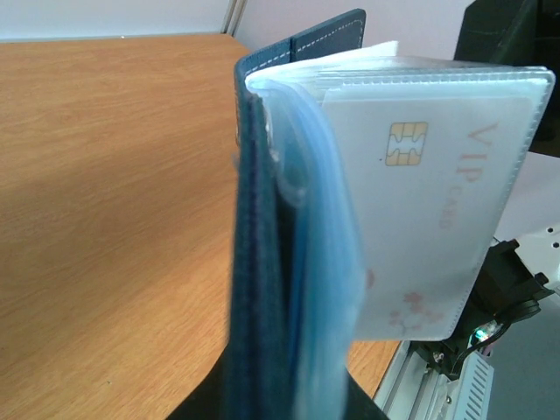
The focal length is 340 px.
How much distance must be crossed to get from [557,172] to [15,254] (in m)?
0.82

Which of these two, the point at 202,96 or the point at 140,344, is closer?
the point at 140,344

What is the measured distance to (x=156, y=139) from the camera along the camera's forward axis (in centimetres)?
50.4

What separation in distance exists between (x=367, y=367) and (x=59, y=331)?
326mm

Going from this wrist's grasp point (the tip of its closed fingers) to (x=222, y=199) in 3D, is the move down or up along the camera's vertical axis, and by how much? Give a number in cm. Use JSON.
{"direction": "up", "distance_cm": 4.4}

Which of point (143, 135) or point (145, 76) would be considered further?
point (145, 76)

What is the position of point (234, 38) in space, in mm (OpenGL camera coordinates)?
(-112, 439, -882)

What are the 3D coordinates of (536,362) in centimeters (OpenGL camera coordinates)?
(39.9, -23.8, -52.2)

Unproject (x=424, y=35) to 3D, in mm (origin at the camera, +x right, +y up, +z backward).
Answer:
(278, 324, -639)

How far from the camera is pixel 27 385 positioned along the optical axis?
267mm

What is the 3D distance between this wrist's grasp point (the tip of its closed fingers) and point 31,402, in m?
0.28

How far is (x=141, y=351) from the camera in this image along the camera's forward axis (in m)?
0.32

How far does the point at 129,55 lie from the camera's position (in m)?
0.62

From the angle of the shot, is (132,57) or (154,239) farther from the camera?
(132,57)

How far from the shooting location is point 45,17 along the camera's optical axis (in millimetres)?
552

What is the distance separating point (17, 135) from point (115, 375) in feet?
1.03

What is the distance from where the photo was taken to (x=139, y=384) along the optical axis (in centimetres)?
29.8

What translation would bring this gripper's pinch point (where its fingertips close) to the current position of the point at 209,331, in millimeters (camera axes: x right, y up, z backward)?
(-71, -94, -259)

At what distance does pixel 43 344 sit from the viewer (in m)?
0.29

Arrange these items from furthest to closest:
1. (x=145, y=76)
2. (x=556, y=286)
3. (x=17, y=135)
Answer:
1. (x=145, y=76)
2. (x=17, y=135)
3. (x=556, y=286)

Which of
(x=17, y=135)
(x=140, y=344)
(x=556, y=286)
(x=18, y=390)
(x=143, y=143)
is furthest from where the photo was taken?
(x=143, y=143)

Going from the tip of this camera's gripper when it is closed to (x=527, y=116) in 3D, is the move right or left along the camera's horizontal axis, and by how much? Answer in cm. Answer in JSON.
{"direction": "right", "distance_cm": 5.6}

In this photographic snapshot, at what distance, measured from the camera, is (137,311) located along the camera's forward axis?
1.107ft

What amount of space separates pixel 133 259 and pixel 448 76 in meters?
0.36

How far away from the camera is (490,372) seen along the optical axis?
18.49 inches

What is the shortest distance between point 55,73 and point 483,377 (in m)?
0.75

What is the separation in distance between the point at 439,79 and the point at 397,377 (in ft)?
1.39
